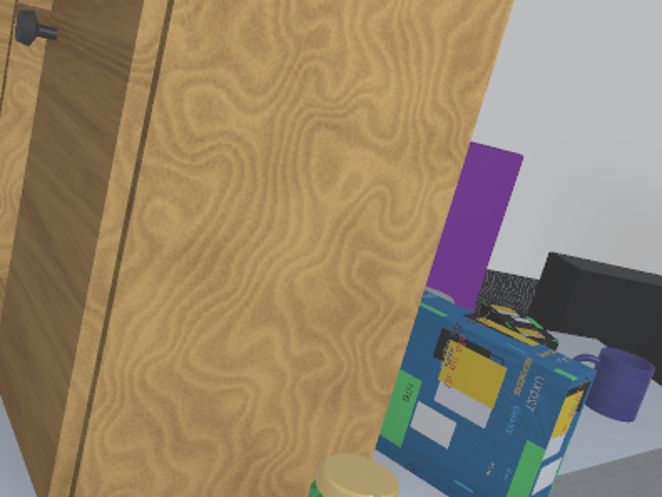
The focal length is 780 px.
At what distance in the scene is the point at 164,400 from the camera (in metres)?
0.55

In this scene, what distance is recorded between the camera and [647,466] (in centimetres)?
88.2

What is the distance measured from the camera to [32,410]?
1.926 feet

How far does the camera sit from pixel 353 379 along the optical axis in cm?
63.1

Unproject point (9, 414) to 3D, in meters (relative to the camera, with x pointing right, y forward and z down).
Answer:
(-0.267, 0.647, 0.138)

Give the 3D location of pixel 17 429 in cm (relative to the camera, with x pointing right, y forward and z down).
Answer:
(-24.9, 62.0, 14.4)

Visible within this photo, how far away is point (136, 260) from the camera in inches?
19.67

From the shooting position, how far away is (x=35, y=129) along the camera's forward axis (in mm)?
650

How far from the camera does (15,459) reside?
60.0 centimetres

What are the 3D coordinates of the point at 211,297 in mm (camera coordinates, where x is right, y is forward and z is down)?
(-82, 537, 34)

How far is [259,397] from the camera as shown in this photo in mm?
588

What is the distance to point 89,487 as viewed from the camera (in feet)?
1.77
